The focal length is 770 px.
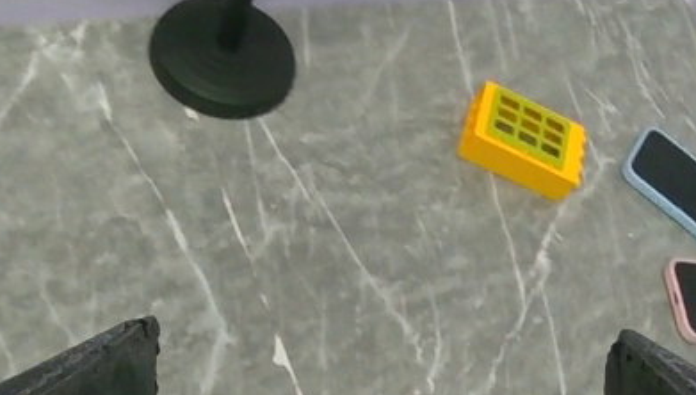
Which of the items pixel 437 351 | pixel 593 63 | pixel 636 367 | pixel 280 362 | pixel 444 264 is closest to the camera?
pixel 636 367

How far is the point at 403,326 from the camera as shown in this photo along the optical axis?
0.538m

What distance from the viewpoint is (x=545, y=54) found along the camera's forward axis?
73.7cm

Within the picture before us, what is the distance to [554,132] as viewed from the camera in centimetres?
63.9

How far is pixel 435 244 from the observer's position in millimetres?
582

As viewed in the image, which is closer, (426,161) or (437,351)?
(437,351)

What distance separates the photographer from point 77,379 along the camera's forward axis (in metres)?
0.116

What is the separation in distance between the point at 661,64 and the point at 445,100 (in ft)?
0.924

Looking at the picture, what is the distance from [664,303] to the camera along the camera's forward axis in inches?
24.59

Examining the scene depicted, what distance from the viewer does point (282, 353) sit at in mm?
500

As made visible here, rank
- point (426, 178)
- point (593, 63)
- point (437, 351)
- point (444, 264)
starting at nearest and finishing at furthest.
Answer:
point (437, 351), point (444, 264), point (426, 178), point (593, 63)

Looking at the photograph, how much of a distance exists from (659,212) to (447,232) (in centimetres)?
22.3

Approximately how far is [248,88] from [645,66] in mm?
430

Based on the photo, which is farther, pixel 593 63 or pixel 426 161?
pixel 593 63

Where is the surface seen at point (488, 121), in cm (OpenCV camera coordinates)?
(11.5, -6.0, 62.0)

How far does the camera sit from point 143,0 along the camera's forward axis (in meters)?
0.598

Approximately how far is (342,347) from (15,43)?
310 mm

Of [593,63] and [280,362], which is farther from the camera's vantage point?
[593,63]

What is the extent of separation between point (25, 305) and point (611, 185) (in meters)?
0.481

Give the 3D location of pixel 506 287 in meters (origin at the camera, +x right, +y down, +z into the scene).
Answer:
(0.123, 0.069, 0.582)

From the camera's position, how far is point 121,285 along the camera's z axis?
492mm

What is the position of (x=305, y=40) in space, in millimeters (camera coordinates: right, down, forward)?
(-33, -128, 648)

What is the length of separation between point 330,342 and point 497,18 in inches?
15.09
